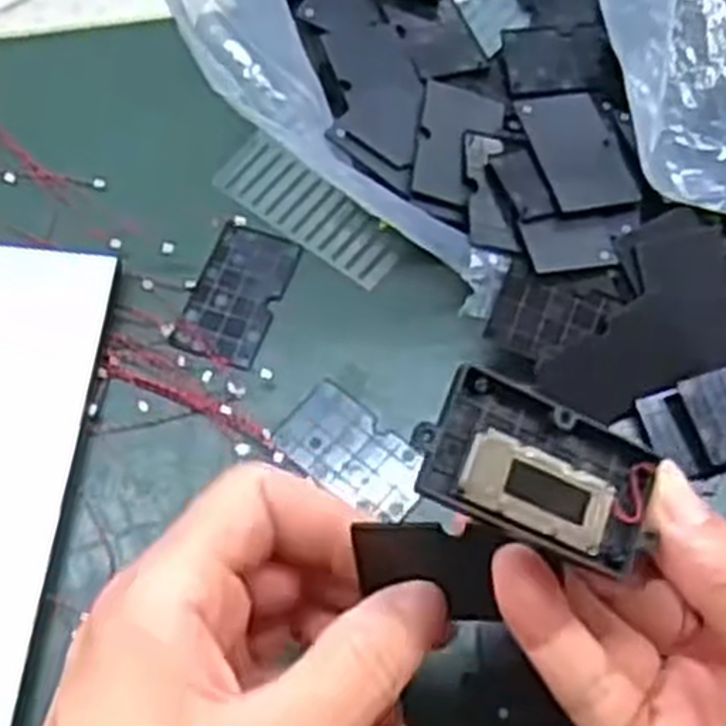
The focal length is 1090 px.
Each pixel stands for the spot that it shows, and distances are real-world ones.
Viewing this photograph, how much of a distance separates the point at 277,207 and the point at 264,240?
0.01 meters

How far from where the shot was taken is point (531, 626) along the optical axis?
0.24 m

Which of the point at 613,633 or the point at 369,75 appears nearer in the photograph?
the point at 613,633

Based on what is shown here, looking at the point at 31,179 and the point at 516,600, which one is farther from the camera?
the point at 31,179

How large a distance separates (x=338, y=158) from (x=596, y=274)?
0.09 metres

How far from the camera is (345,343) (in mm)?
359

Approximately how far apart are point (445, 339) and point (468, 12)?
133mm

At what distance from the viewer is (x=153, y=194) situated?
0.38m

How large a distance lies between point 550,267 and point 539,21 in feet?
0.39

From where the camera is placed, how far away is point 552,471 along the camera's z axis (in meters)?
0.24

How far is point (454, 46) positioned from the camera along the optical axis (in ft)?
1.31

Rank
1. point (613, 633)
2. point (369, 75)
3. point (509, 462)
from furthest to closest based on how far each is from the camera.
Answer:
point (369, 75) → point (613, 633) → point (509, 462)

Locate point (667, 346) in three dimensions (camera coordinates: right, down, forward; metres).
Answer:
(0.095, -0.005, 0.340)

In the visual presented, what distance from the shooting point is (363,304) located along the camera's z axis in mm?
365

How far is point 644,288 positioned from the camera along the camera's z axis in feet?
1.13

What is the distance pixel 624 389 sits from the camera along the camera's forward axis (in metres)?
0.34

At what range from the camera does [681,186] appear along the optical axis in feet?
1.13

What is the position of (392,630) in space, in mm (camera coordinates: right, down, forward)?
(7, 60, 244)

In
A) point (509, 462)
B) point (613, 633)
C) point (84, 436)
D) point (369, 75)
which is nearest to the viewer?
point (509, 462)

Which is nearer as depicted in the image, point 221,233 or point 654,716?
point 654,716

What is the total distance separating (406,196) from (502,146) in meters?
0.04

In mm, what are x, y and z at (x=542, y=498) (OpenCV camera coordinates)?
(39, 29, 235)

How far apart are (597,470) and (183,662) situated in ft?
0.33
